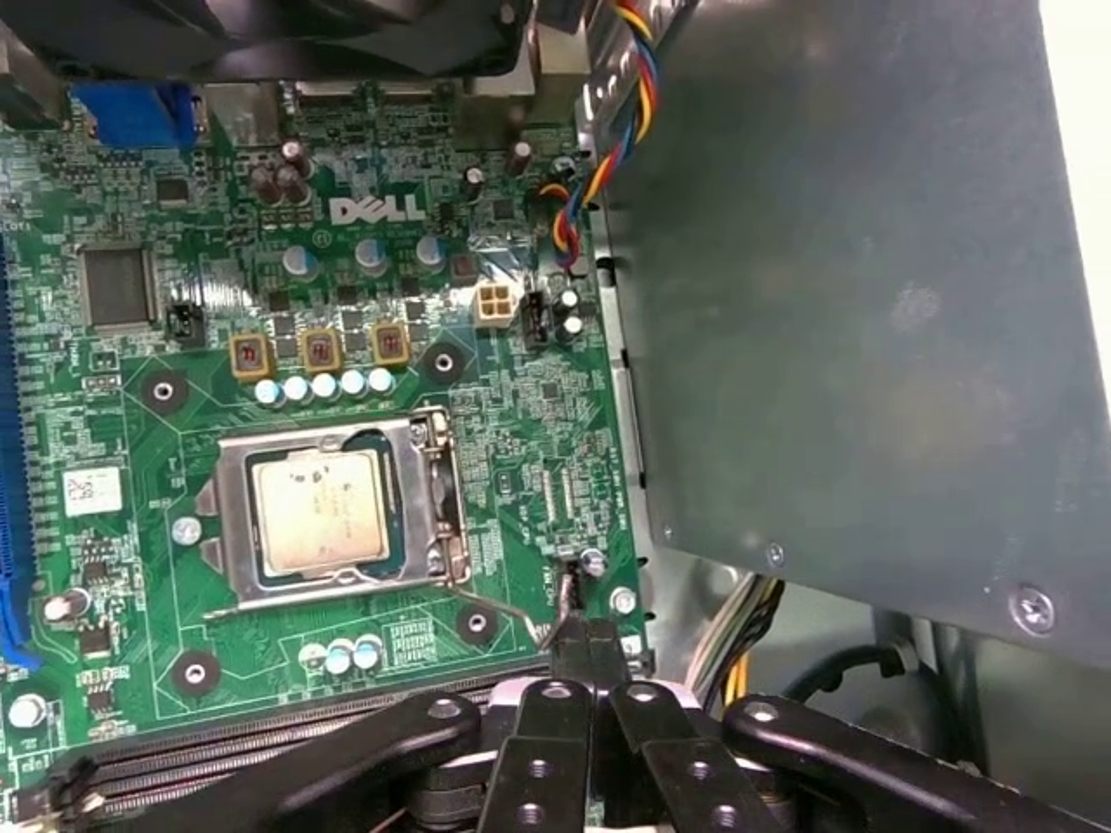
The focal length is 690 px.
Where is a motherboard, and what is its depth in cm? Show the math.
Pixel: (318, 424)
Edge pixels: (249, 146), (322, 702)
Size in pixels = √((322 - 249)² + (702 - 146)²) = 561 px
Actual size ≈ 15.6 cm
Depth = focal length × actual size / size in pixels = 690 × 15.6 / 561 = 19.2 cm
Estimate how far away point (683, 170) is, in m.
0.166
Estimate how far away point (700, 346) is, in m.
0.170
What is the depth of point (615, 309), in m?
0.222
